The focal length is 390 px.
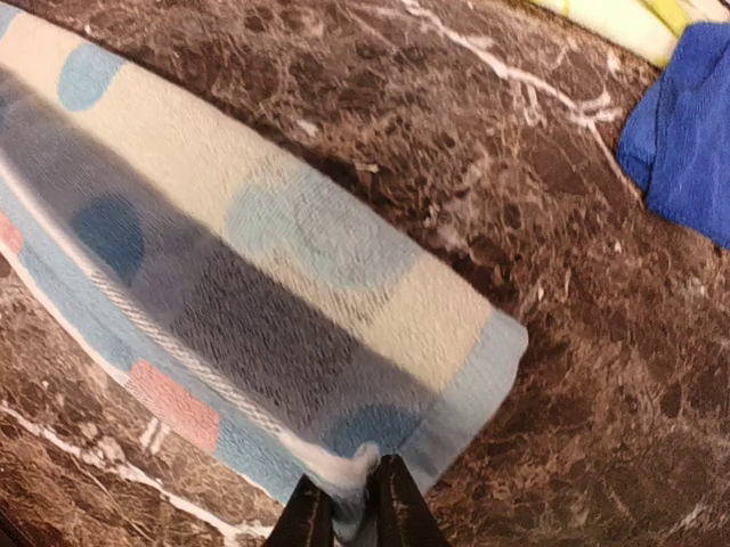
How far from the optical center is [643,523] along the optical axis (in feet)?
0.42

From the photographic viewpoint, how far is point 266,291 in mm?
121

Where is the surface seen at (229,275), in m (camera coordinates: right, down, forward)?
(-0.041, 0.000, 0.124)

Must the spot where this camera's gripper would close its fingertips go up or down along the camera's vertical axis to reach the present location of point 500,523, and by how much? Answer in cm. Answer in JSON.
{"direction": "down", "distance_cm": 5.0}

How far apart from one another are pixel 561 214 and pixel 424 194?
0.190ft

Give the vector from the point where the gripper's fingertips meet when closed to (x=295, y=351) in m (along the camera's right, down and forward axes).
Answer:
(-0.019, -0.028, 0.026)

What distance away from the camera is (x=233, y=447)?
126 mm

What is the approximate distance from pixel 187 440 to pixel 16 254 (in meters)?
0.12

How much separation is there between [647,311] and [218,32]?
0.23 metres

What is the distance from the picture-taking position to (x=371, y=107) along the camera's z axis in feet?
0.48

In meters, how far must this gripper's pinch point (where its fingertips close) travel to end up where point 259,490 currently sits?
0.06

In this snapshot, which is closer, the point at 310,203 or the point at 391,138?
the point at 310,203

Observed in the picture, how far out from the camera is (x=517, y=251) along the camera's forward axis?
141 millimetres

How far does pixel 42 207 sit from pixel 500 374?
193 mm

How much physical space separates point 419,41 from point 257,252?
11.7 centimetres

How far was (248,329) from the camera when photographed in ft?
0.40

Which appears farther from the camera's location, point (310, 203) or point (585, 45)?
point (585, 45)

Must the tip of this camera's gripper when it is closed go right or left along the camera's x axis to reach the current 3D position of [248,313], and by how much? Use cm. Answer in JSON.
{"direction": "left", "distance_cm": 3.5}

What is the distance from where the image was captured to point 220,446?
12.7cm

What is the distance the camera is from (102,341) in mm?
133

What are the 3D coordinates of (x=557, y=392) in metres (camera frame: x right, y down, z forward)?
(0.080, 0.047, 0.135)

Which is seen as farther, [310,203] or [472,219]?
[472,219]

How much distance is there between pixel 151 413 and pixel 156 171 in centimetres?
9.4

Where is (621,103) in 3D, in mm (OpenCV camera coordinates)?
(130, -84, 148)

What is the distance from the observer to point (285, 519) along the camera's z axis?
6.5cm
